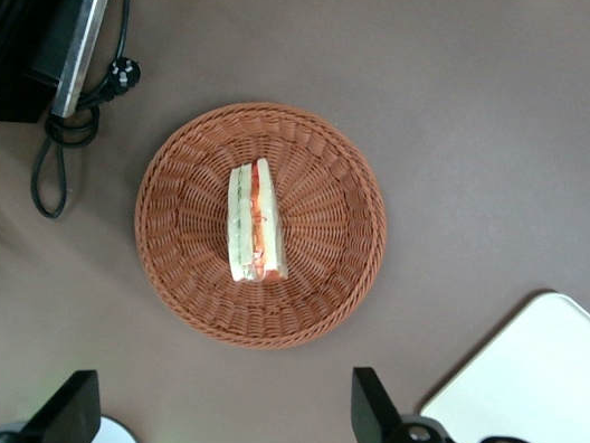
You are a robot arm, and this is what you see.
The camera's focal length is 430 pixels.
1. Give me the depth of the sandwich. Tell me briefly.
That's 46.5 centimeters.
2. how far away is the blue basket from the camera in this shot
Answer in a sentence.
This image doesn't seem to have a blue basket in it.
3. How far from the camera would you say pixel <213, 163> is? Tell me briefly.
That's 53.2 centimeters.
4. How far is pixel <167, 263> from pixel <255, 161>? Tell me briefly.
Straight line: 16.7 centimeters.
5. Distance between the tray located at <548, 383> and pixel <336, 150> please
Tell me briefly.
Somewhere around 42.3 centimeters.
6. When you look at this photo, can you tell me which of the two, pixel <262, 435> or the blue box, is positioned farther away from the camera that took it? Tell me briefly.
I can't find the blue box in this picture.
